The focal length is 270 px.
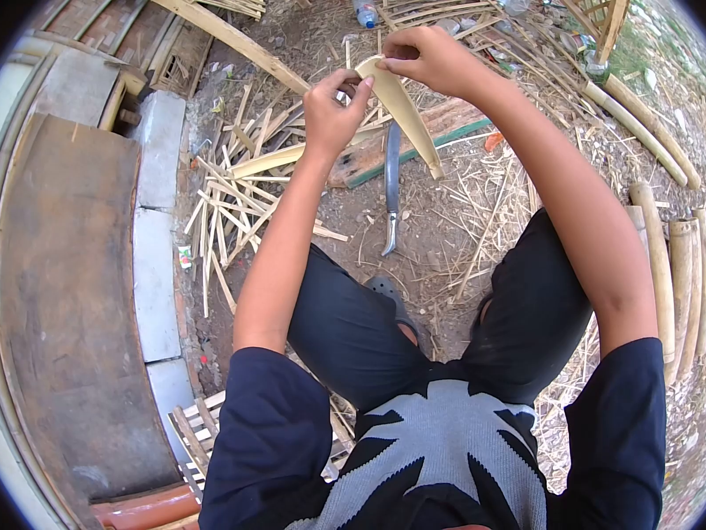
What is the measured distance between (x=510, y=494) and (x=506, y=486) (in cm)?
1.2

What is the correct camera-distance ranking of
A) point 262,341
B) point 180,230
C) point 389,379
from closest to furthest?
point 262,341
point 389,379
point 180,230

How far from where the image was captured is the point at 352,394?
436 mm

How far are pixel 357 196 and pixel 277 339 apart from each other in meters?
0.61

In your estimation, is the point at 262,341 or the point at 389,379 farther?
the point at 389,379

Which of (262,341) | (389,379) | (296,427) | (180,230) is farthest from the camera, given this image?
(180,230)

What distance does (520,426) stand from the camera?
11.23 inches

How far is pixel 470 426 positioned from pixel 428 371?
0.22m

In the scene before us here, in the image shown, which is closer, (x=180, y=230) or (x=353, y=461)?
(x=353, y=461)

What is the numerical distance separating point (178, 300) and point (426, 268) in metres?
0.98

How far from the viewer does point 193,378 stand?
949mm

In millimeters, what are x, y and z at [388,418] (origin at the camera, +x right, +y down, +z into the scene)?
(52, 229, 356)

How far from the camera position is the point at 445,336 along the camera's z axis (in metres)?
0.70

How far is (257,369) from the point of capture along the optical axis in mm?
261

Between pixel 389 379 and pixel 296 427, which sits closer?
pixel 296 427

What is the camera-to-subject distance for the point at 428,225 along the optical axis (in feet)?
2.43

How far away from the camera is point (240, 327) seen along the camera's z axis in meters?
0.30

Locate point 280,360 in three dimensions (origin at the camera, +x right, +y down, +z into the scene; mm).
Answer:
(-84, 110, 294)

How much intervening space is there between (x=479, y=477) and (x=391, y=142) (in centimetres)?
77.5

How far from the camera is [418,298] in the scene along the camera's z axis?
2.443ft

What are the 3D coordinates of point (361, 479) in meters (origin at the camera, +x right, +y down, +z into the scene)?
(0.007, 0.222, 0.216)

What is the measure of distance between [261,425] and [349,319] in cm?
21.0

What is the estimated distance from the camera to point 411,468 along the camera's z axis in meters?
0.22
